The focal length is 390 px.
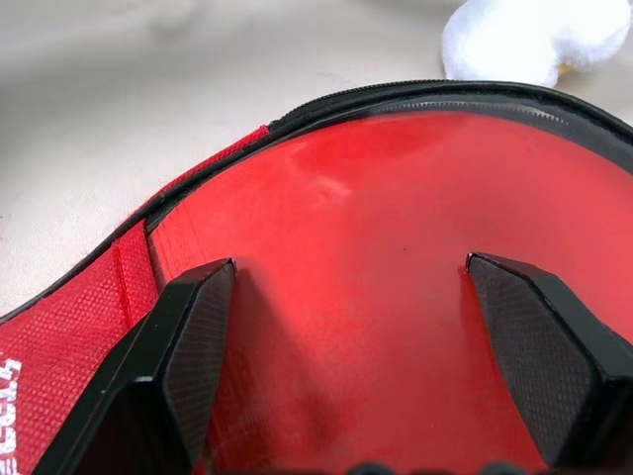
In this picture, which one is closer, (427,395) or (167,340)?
(167,340)

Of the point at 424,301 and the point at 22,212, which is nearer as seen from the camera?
the point at 424,301

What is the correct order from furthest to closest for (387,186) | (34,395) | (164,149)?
(164,149), (387,186), (34,395)

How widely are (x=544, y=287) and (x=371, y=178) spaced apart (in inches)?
2.35

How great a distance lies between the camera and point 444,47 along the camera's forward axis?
18.8cm

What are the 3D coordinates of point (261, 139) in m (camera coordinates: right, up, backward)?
(-0.016, 0.033, -0.131)

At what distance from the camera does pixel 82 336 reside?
0.093 meters

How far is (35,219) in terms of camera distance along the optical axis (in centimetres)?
14.3

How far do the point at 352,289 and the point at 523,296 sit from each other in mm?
41

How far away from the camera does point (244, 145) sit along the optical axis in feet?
0.426

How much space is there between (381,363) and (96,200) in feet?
0.401

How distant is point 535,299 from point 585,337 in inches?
0.44

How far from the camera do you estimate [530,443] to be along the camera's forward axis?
8.3 centimetres

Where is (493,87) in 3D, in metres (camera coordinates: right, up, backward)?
(0.066, 0.054, -0.140)

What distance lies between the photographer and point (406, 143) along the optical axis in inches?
4.96

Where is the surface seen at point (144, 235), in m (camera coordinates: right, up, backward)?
(-0.048, 0.001, -0.112)

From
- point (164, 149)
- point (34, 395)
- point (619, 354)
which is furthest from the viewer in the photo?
point (164, 149)

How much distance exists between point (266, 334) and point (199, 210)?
0.043 m

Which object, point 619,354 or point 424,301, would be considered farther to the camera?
point 424,301

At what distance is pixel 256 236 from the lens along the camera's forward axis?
0.111 meters

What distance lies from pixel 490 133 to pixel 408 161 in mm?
29

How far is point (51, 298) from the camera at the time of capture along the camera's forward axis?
10.5 cm

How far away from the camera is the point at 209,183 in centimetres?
12.0
